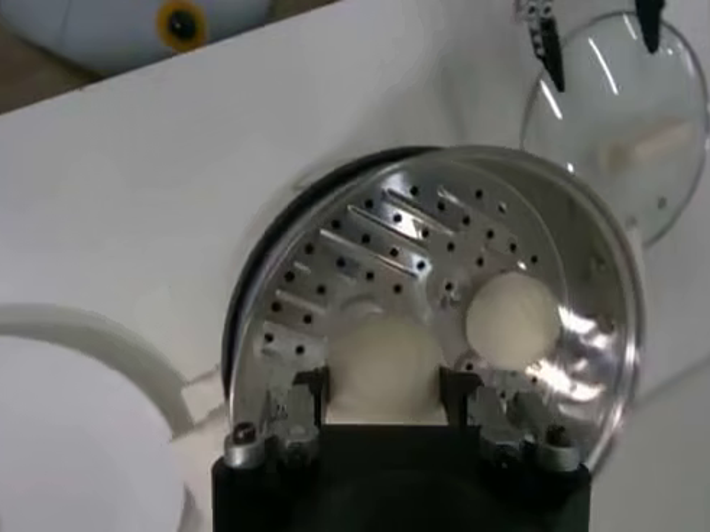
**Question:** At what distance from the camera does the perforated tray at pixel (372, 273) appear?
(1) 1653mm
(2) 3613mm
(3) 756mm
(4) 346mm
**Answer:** (4) 346mm

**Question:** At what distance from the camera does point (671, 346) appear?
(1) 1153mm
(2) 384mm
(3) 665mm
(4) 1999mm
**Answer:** (3) 665mm

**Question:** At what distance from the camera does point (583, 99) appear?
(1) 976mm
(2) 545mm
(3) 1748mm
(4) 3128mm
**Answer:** (2) 545mm

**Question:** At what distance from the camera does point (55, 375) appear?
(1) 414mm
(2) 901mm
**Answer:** (1) 414mm

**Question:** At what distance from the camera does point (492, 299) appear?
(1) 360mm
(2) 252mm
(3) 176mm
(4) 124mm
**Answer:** (1) 360mm

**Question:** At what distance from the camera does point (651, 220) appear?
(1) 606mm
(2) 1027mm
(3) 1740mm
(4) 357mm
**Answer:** (1) 606mm

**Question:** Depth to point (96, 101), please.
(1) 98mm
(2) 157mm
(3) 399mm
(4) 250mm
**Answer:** (3) 399mm

